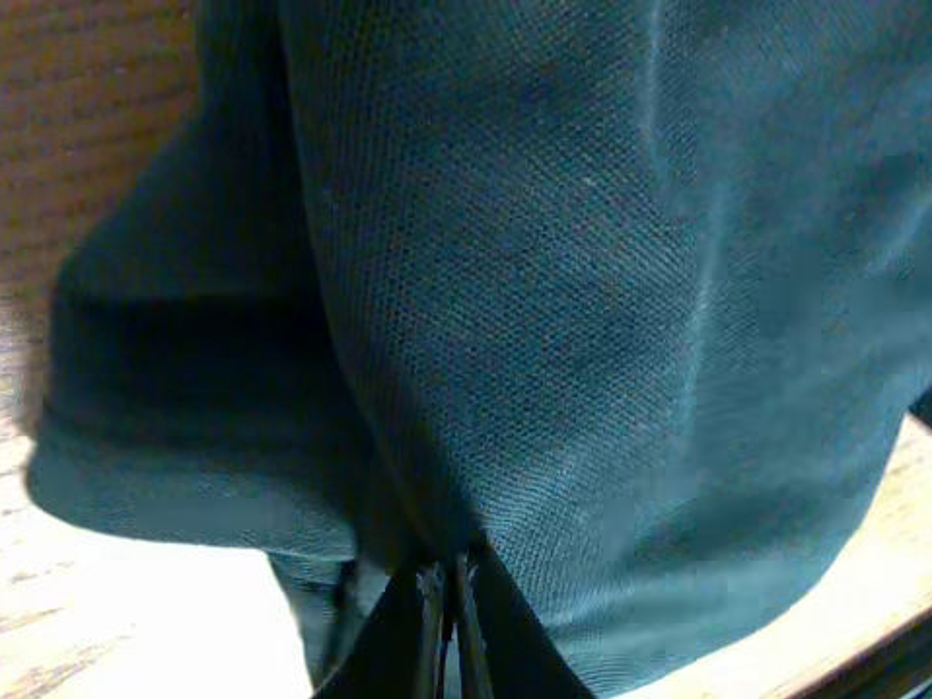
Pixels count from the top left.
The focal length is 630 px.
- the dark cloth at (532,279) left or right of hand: right
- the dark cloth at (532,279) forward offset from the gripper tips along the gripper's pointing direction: 17 millimetres
